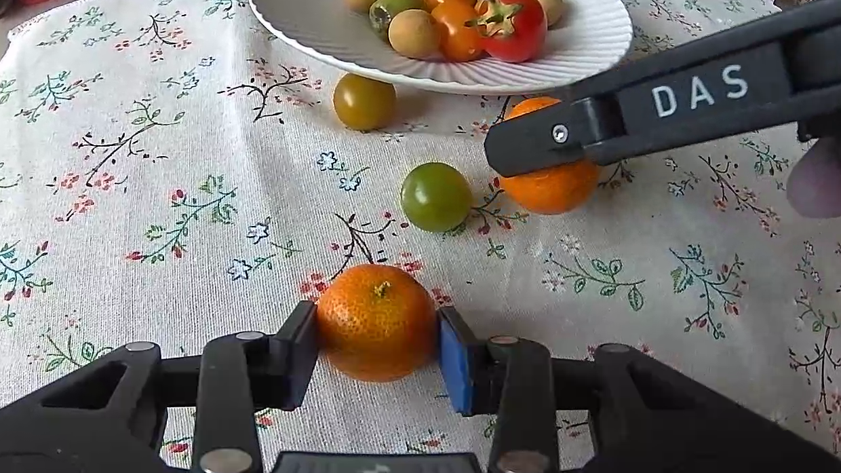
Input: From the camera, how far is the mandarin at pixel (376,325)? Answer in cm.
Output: 13.0
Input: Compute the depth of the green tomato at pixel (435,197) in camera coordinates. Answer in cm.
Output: 18.4
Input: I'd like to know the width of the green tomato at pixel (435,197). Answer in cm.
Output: 2.8
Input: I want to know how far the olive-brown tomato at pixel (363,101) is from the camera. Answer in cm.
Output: 21.8
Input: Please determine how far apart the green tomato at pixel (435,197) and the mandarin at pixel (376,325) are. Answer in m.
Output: 0.067
